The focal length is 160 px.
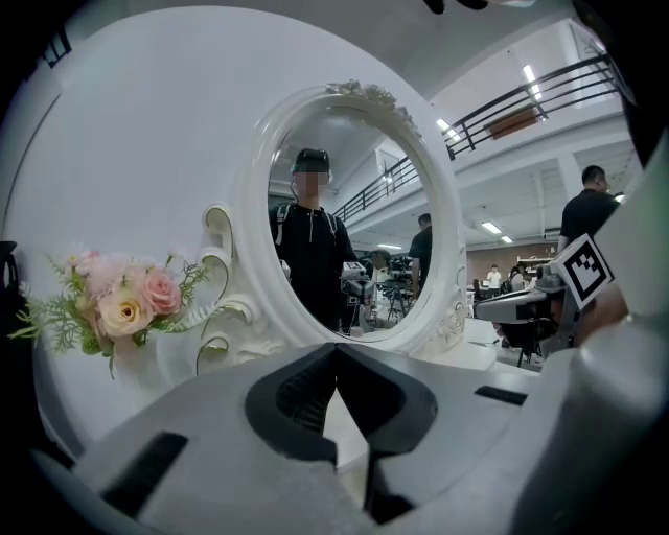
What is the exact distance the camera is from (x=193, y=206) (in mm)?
165

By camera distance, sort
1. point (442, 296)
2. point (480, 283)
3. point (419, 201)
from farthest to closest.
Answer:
1. point (480, 283)
2. point (419, 201)
3. point (442, 296)

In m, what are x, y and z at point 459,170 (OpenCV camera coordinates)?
(2.166, -1.674, 2.074)

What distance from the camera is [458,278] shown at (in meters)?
0.406

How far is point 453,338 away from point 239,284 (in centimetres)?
56.3

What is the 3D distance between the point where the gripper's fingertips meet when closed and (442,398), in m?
0.075

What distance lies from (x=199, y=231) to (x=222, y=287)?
0.082 meters

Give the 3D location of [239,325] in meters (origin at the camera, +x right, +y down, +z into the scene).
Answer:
(-0.130, 0.081, 0.191)

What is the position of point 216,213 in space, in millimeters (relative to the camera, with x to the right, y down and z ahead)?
(-153, -69, 171)

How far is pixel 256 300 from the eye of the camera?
0.637 feet

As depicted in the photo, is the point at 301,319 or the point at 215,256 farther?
the point at 301,319

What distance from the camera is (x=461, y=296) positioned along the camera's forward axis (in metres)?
0.417

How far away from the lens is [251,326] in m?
0.195

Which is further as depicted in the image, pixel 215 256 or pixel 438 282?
pixel 438 282

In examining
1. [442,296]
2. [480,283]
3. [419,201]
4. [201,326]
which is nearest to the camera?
[201,326]

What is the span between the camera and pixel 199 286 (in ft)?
0.541

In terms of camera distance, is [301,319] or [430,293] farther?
[430,293]

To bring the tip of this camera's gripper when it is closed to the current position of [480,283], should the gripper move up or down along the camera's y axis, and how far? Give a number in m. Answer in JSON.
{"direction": "down", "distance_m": 0.553}

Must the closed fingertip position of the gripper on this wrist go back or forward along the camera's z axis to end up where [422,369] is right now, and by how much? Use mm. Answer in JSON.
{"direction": "back", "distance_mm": 47}

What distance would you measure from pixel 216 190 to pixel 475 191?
3.493 meters

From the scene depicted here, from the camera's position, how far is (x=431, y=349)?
353 millimetres

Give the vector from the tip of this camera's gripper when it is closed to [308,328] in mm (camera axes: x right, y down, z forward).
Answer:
(-46, 36, 108)

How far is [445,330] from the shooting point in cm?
37.5

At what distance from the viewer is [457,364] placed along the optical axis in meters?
0.319

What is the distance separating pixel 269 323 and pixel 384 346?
0.221 m

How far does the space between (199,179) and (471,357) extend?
2.384 ft

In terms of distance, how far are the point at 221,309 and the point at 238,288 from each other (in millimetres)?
37
